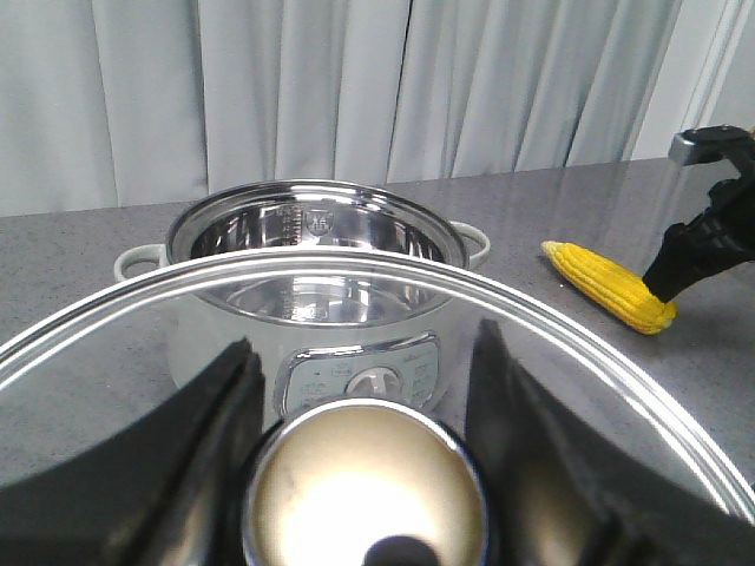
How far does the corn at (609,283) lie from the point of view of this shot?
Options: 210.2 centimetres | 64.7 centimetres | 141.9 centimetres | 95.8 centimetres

64.7 centimetres

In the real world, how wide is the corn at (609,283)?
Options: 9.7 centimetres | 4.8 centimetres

4.8 centimetres

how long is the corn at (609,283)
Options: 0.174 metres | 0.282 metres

0.174 metres

